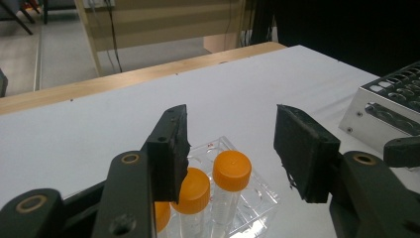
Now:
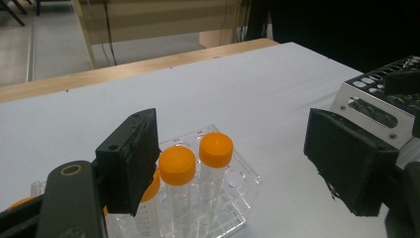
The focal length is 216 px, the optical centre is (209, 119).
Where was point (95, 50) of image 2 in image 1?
[101, 57]
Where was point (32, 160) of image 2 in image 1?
[34, 174]
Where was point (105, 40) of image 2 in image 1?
[110, 46]
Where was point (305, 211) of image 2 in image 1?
[325, 229]
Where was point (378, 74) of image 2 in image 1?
[396, 77]
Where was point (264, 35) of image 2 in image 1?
[269, 38]
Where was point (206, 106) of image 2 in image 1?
[214, 114]
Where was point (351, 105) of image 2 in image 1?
[367, 111]
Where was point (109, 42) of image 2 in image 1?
[114, 48]
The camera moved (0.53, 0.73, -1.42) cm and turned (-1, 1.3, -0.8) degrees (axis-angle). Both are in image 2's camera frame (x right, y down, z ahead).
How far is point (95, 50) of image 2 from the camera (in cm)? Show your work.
Match in image 1: (101, 57)
Lens distortion: small
With the camera's turn undone = (101, 57) rotated by (1, -1.3, 0.8) degrees = (95, 51)
Parallax in y = 51 - 50 = 1 px, too small to triangulate
Estimated depth ≈ 145.1 cm
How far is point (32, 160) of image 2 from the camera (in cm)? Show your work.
Match in image 1: (34, 174)
Lens distortion: small
With the camera's turn undone = (34, 174) rotated by (1, -1.3, 0.8) degrees = (26, 168)
Parallax in y = 168 - 160 = 8 px, too small to triangulate
Estimated depth ≈ 25.8 cm
